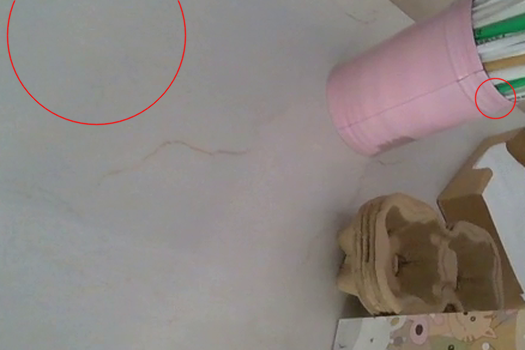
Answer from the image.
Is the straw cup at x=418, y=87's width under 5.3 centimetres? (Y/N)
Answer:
N
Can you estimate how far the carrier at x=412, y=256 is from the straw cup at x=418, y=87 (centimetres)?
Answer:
15.0
